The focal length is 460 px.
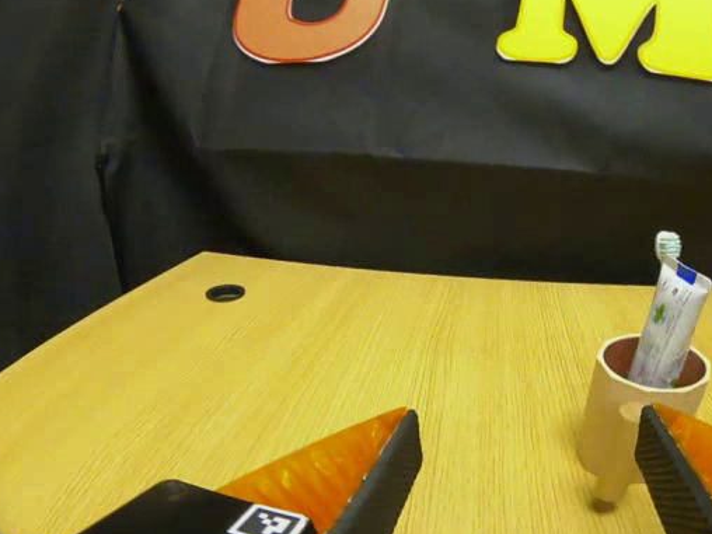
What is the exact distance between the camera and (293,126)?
61.3 cm

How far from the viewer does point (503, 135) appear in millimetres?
532

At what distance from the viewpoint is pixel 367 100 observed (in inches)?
22.60

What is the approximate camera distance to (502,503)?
0.230 meters

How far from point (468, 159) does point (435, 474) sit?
44.1 cm

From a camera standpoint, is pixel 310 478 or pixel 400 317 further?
pixel 400 317

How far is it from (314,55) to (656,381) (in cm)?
60.7

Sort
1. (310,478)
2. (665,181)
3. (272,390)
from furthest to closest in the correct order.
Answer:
(665,181), (272,390), (310,478)

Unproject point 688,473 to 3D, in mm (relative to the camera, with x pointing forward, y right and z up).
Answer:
(79, 76, -63)

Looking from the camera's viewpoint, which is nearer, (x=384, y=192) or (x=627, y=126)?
(x=627, y=126)

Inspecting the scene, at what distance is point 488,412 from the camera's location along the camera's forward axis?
0.322 metres

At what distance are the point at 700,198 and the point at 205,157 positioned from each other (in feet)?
2.430

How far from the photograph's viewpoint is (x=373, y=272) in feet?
2.050

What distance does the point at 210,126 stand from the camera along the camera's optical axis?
2.115 ft

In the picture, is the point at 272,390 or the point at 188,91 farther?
the point at 188,91

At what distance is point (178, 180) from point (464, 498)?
66.4 cm

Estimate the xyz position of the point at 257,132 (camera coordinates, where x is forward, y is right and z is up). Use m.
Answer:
(0.629, -0.158, 0.213)

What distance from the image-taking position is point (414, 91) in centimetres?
55.3

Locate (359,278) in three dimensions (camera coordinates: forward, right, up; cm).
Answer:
(60.5, 0.4, -1.7)

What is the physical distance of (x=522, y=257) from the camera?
0.587 meters

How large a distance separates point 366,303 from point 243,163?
313 millimetres

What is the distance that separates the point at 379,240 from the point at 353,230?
4.0 cm

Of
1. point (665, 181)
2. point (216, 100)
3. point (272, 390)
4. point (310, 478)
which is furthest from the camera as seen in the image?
point (216, 100)
